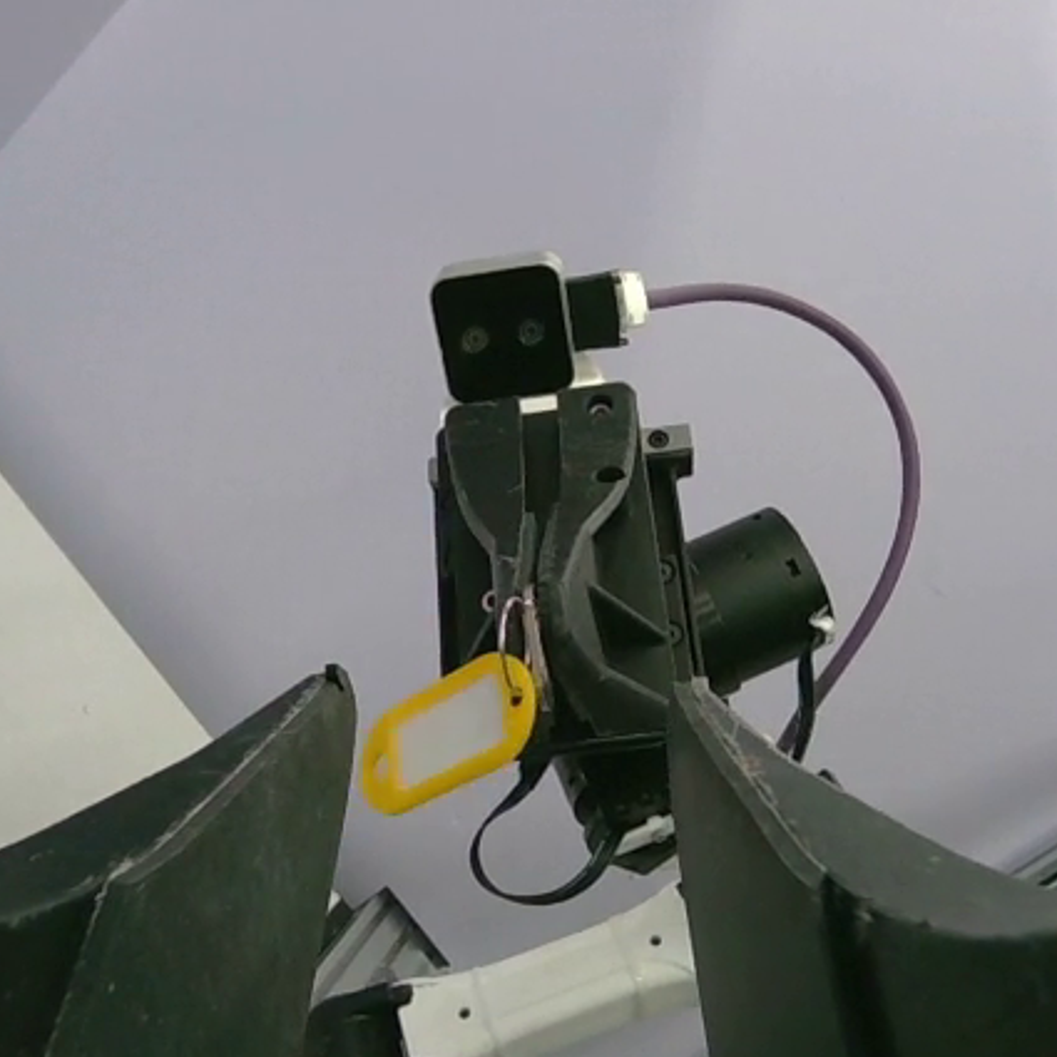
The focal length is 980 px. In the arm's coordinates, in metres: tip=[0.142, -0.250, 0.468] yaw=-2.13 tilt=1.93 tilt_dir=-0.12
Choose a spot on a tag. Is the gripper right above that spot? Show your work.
Tag: pixel (451, 732)
Spot straight below the gripper: left of the image
Error right in the image ≈ 0.005 m
Error up in the image ≈ 0.018 m
Image right, in the arm's axes = (cos(yaw), sin(yaw)) = (cos(-2.13), sin(-2.13)) = (-0.531, -0.848)
Image up, in the arm's axes = (-sin(yaw), cos(yaw)) = (0.848, -0.531)
Move = error right * image right + error up * image up = 0.005 * (-0.531, -0.848) + 0.018 * (0.848, -0.531) = (0.013, -0.014) m
Goal = tip + move = (0.142, -0.250) + (0.013, -0.014) = (0.155, -0.264) m
Length of the move = sqrt(0.013^2 + (-0.014)^2) = 0.019 m
Lined up (within 0.02 m)? 0.019 < 0.02, so yes
